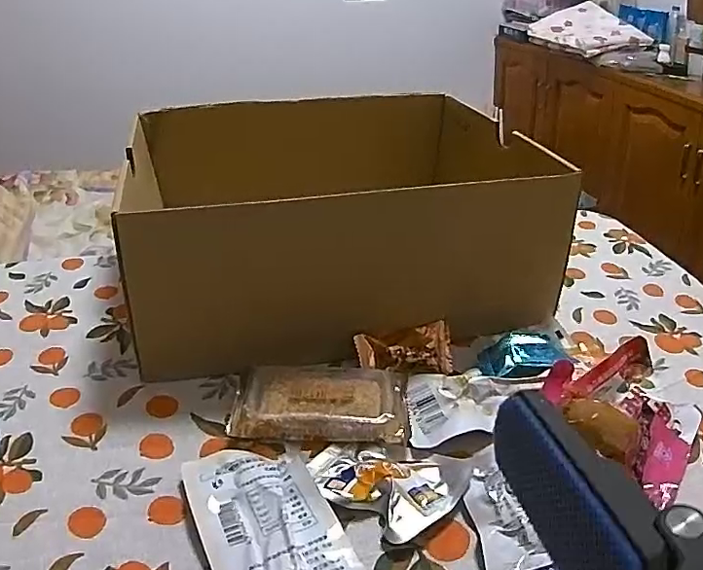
Need depth of the point at (71, 264) from the camera.
(a) 24.2 centimetres (b) 50.2 centimetres
b
Quick one: the point at (357, 303) or the point at (389, 39), which is farther out from the camera?
(a) the point at (357, 303) (b) the point at (389, 39)
b
What's the straight distance from the point at (381, 445) over to the point at (620, 275)?
(a) 15.2 centimetres (b) 21.5 centimetres (c) 30.5 centimetres (d) 10.7 centimetres
c
